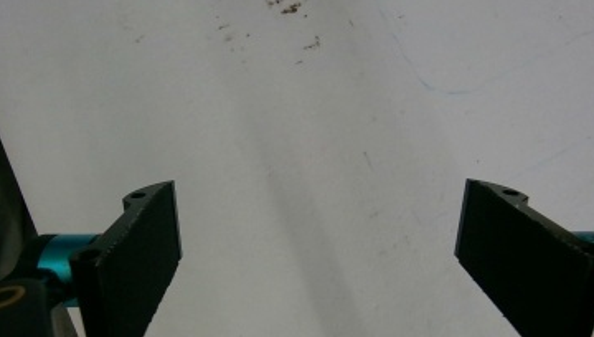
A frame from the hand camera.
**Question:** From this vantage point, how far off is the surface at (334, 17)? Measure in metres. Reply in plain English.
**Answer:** Roughly 0.284 meters.

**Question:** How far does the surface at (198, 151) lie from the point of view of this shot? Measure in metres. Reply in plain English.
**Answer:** The surface at (198, 151) sits about 0.262 meters away.

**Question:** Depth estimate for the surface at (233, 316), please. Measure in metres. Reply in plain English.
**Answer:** Its depth is about 0.246 meters.

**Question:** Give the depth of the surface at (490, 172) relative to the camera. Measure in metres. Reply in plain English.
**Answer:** It's roughly 0.272 meters from the lens.

